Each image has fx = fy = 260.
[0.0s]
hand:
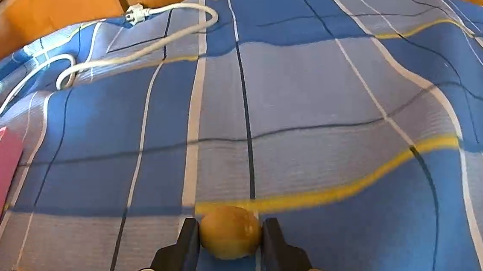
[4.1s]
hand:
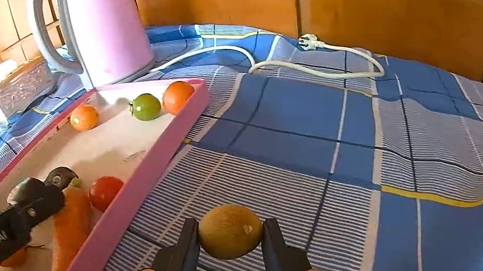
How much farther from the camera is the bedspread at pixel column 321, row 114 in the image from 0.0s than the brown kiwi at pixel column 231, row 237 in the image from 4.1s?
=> 0.061 m.
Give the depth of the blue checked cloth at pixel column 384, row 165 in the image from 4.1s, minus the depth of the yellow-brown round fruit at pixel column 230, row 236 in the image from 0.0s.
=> 0.097 m.
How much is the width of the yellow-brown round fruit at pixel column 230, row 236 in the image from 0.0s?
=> 0.027 m.
